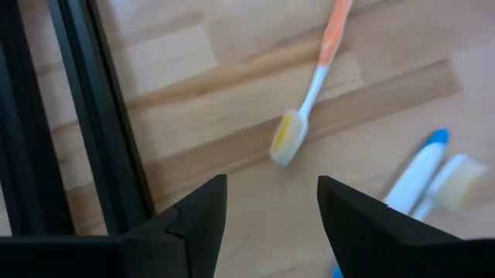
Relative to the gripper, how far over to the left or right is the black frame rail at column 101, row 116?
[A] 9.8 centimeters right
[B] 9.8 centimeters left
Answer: B
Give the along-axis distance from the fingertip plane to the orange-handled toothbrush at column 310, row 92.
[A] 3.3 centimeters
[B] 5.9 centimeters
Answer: B
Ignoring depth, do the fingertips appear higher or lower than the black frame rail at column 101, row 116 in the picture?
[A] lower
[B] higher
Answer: A
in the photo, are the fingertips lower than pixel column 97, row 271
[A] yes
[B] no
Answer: B
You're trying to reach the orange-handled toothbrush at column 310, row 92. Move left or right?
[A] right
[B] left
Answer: A
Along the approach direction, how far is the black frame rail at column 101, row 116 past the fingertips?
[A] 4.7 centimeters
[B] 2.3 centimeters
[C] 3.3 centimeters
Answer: A
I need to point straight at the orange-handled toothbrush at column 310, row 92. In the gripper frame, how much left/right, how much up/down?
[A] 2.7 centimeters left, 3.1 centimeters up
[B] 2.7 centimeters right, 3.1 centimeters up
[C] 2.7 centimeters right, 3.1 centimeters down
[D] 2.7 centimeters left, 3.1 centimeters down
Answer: B
